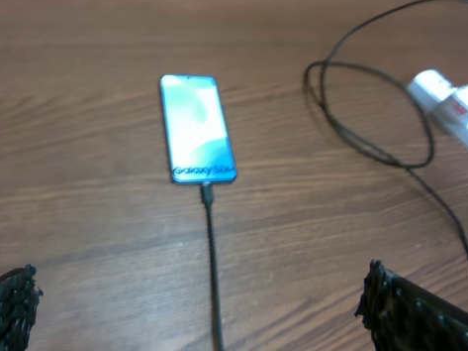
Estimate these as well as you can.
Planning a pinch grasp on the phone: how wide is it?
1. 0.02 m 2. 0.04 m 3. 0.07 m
3
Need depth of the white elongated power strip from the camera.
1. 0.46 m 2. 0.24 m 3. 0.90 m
1
